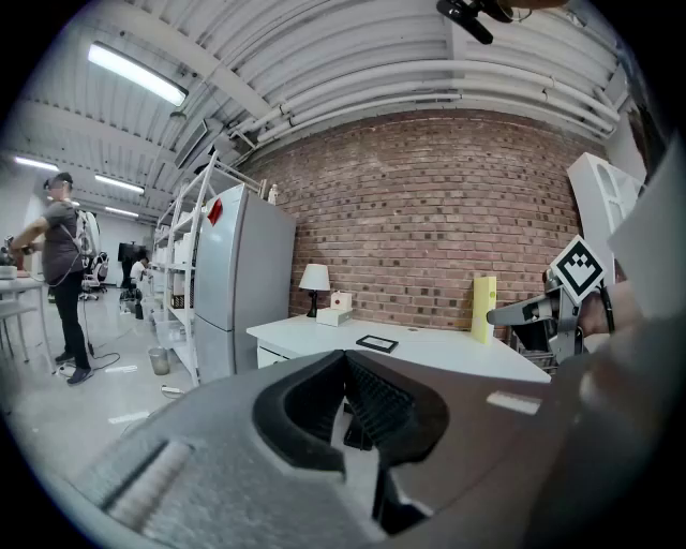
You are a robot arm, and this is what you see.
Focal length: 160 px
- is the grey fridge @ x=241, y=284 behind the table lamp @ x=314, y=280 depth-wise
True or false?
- False.
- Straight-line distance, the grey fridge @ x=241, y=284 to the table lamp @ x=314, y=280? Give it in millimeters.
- 441 millimeters.
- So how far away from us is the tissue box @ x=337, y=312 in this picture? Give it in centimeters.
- 92.1 centimeters.
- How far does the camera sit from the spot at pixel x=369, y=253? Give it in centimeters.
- 109.0 centimeters.
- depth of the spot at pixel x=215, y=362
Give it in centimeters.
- 80.5 centimeters.
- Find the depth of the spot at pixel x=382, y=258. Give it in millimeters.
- 1055 millimeters.
